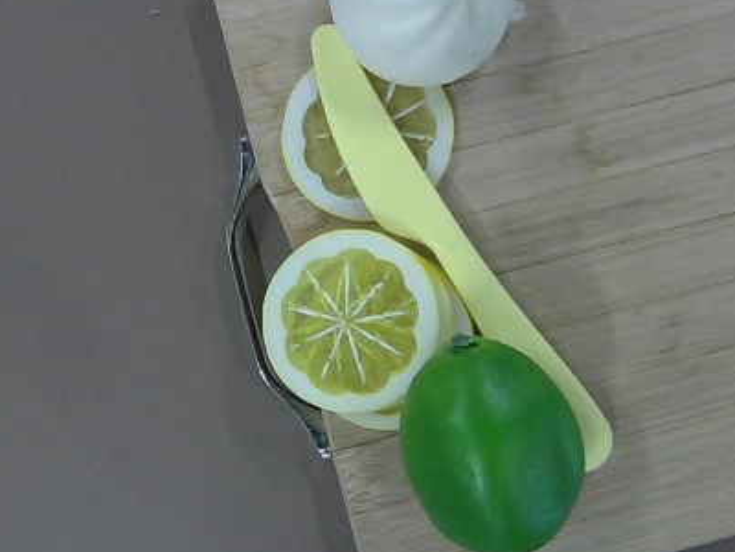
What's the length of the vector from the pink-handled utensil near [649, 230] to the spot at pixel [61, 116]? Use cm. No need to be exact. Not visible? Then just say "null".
null
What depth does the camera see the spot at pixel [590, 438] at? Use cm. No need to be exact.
29 cm.
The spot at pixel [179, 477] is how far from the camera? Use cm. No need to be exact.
31 cm.
